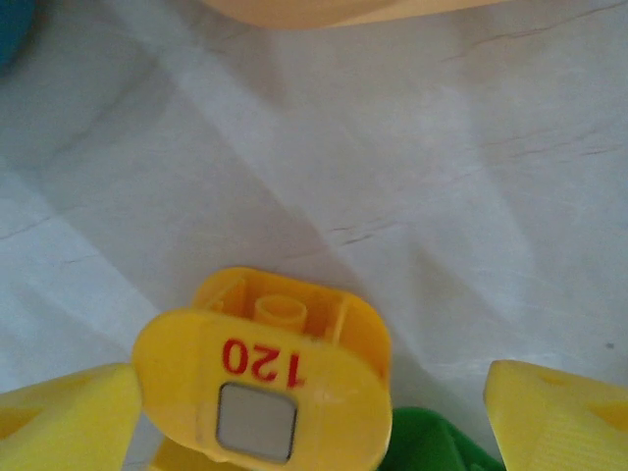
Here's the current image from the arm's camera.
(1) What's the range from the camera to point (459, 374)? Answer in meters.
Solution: Roughly 0.124 meters
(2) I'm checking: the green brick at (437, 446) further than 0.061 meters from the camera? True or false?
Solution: True
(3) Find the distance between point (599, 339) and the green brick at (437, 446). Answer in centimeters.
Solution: Roughly 6.1 centimeters
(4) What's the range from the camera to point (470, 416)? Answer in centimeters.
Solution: Roughly 12.8 centimeters
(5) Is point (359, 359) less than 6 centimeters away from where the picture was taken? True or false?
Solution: False
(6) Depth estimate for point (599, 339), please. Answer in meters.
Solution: Roughly 0.120 meters
